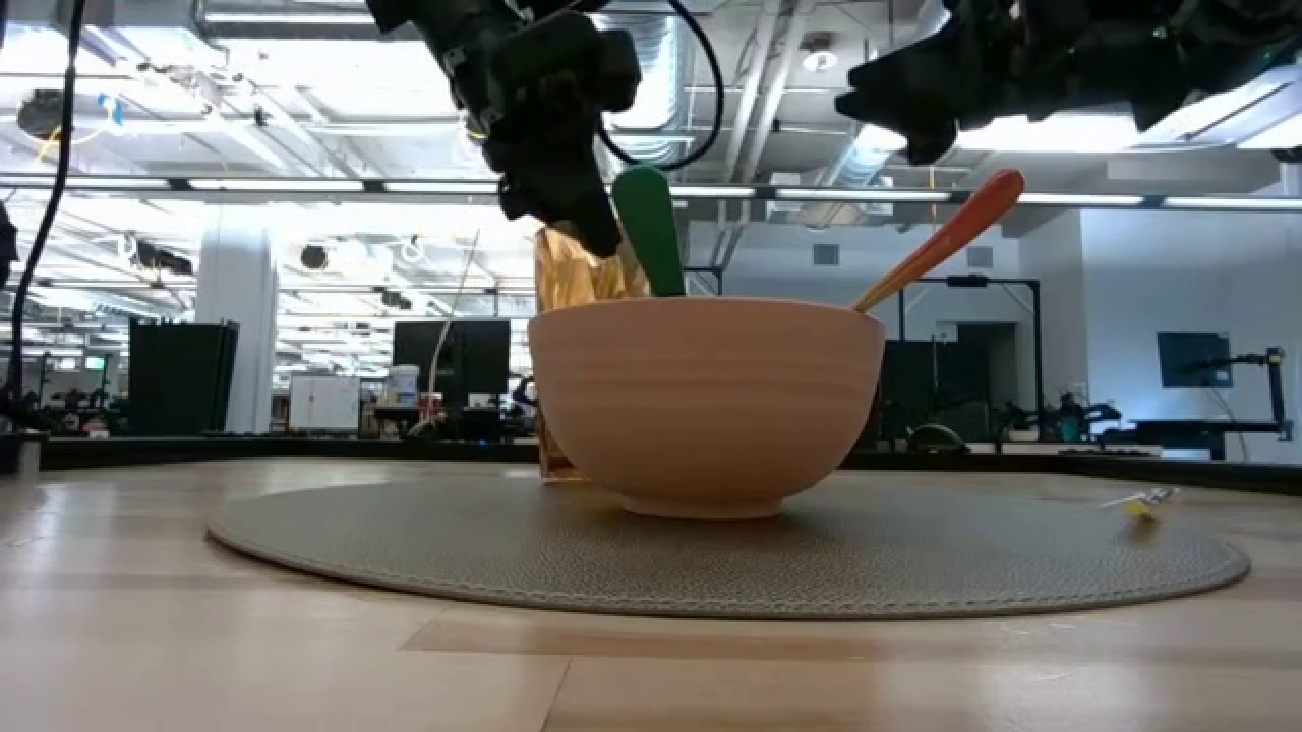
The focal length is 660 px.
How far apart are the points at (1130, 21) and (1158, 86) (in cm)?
4.7
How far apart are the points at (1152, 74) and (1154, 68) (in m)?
0.004
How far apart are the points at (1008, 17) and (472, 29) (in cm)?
31.0
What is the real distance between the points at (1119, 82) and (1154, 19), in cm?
4.1
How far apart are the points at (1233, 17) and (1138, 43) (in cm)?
4.8
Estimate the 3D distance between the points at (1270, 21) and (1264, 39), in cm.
1.0
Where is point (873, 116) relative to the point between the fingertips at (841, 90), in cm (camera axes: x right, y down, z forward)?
2.8, 1.1, 1.8
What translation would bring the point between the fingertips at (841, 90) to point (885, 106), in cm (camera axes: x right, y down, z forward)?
3.7, 0.4, 1.9
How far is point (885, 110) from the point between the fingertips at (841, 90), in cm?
4.2
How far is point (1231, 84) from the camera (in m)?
0.436
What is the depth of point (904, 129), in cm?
47.2
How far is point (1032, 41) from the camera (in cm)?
35.5
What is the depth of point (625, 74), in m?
0.410
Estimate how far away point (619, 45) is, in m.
0.410
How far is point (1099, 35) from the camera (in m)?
0.420
